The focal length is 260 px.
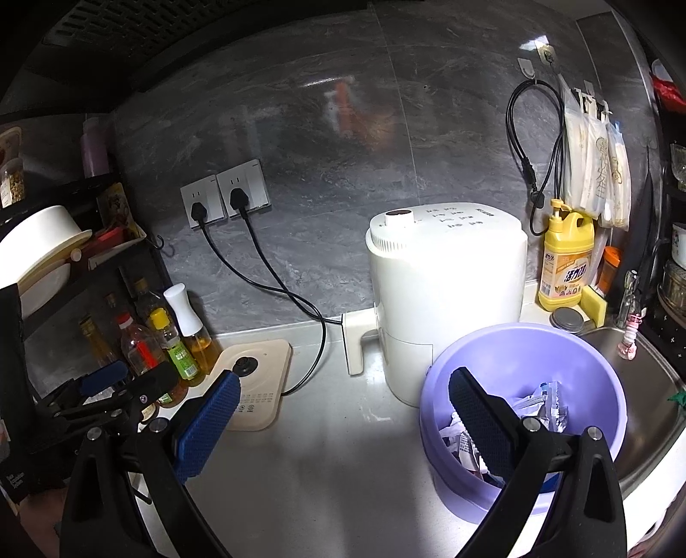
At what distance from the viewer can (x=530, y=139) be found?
1.173 ft

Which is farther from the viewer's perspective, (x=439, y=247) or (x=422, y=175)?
(x=422, y=175)

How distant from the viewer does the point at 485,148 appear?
0.381 meters

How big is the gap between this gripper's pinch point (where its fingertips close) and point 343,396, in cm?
32.1

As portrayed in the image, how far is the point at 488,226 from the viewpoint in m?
0.258

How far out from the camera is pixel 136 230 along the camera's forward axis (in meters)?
0.420

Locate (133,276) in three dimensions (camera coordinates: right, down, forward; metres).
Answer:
(-0.507, -0.043, 0.488)

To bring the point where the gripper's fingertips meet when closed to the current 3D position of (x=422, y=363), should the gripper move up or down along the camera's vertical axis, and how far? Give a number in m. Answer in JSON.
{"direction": "down", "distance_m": 0.048}

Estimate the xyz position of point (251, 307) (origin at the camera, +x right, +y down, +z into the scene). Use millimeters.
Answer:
(-197, 29, 542)

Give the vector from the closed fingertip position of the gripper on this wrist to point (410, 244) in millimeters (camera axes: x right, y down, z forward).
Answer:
(67, -86, 124)

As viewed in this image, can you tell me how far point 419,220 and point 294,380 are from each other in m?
0.354

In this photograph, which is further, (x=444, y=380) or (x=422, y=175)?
(x=422, y=175)

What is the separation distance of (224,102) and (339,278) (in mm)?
412

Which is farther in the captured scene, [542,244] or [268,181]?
[542,244]

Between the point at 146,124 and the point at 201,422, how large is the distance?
23.58 inches

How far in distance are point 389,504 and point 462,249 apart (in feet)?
0.999

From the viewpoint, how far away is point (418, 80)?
0.330m

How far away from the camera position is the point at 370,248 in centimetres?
30.5

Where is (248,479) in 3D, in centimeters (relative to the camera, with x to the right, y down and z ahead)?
(-13.6, 26.8, 29.4)

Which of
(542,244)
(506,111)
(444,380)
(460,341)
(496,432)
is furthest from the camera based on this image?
(542,244)

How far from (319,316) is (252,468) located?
32.5 cm

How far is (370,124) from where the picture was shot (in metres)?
0.376

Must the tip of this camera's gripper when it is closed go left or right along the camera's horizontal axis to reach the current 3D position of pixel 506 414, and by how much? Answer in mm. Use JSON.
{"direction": "right", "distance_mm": 56}

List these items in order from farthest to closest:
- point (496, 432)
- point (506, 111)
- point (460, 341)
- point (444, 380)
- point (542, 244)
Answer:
point (542, 244), point (506, 111), point (460, 341), point (444, 380), point (496, 432)

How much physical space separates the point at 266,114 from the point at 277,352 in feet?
1.494

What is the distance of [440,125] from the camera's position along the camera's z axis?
0.369 meters

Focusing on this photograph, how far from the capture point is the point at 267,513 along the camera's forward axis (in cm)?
24.3
